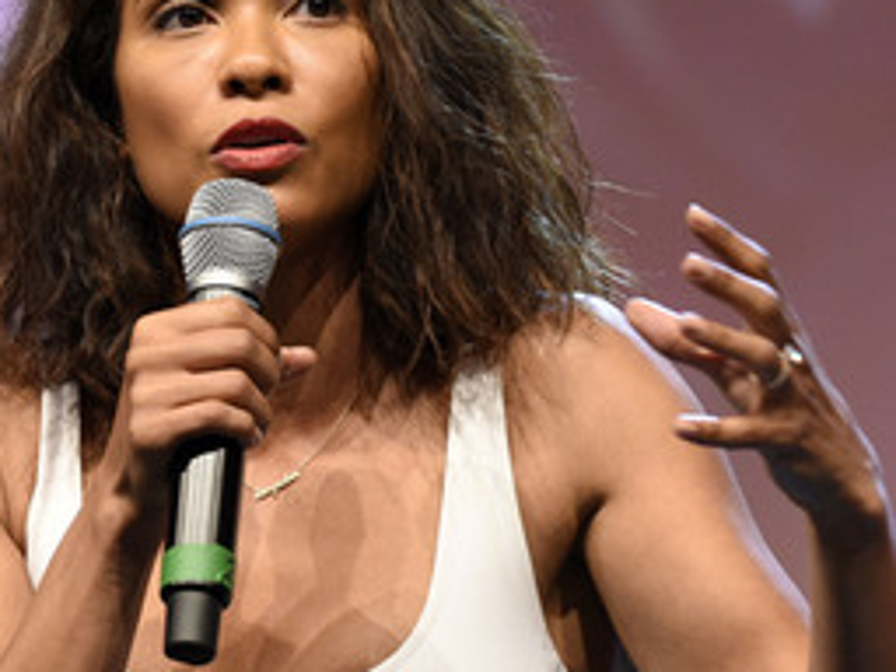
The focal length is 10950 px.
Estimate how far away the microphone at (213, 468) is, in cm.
535.0
